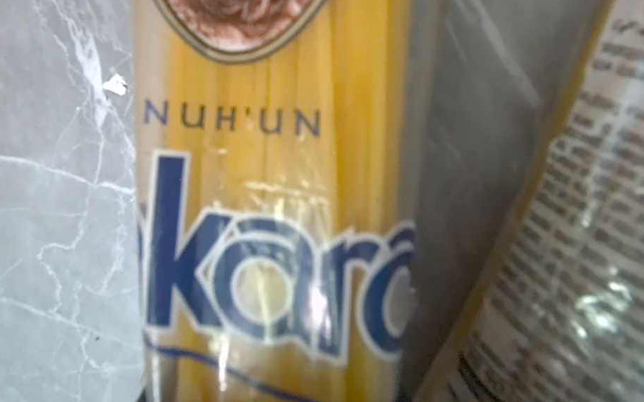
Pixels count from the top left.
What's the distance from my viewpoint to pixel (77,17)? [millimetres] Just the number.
131
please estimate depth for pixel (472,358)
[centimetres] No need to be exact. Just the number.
10
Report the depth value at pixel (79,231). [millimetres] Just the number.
151
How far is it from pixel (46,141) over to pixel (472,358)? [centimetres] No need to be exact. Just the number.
13
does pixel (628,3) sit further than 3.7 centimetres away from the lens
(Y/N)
Y
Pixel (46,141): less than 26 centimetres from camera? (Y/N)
Y
